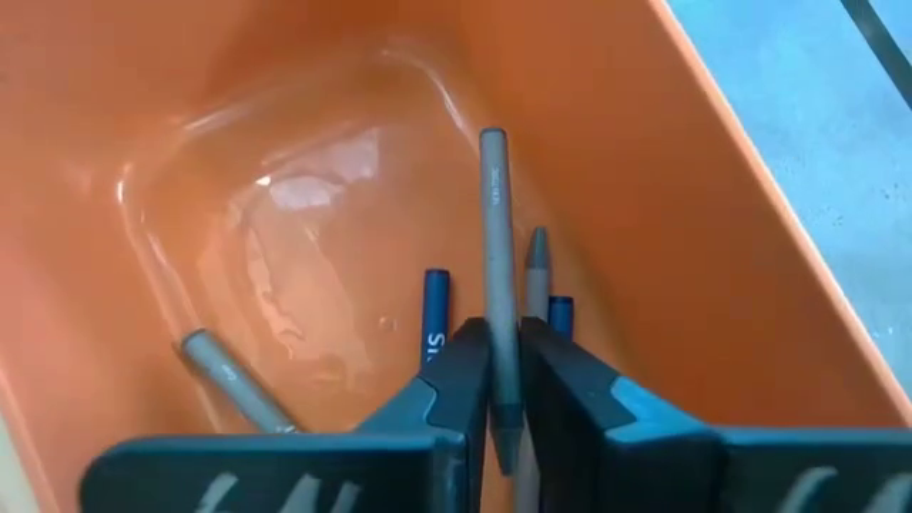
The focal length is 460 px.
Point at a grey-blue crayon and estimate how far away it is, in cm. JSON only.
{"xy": [495, 161], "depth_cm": 11.7}
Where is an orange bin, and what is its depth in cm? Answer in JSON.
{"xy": [238, 143], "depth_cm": 14.2}
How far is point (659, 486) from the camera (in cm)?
4.5
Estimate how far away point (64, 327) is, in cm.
10.5
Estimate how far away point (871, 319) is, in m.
0.15
